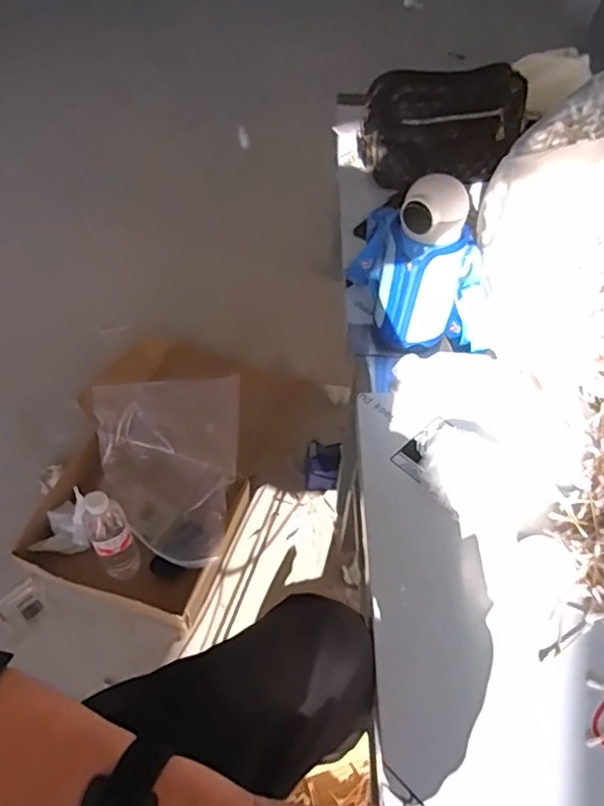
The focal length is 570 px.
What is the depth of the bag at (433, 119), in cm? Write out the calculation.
Edges: (362, 126), (522, 126)
True size ~ 26.2 cm
Size in pixels = 522 - 362 = 160 px
Depth = focal length * true size / size in pixels = 570 * 26.2 / 160 = 93.3 cm
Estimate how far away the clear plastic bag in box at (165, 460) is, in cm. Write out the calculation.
Edges: (184, 379), (184, 568)
True size ~ 35.3 cm
Size in pixels = 568 - 379 = 189 px
Depth = focal length * true size / size in pixels = 570 * 35.3 / 189 = 106.5 cm
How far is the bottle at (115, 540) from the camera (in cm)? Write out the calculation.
Edges: (92, 491), (128, 579)
True size ~ 15.4 cm
Size in pixels = sqrt((128 - 92)**2 + (579 - 491)**2) = 95 px
Depth = focal length * true size / size in pixels = 570 * 15.4 / 95 = 92.4 cm
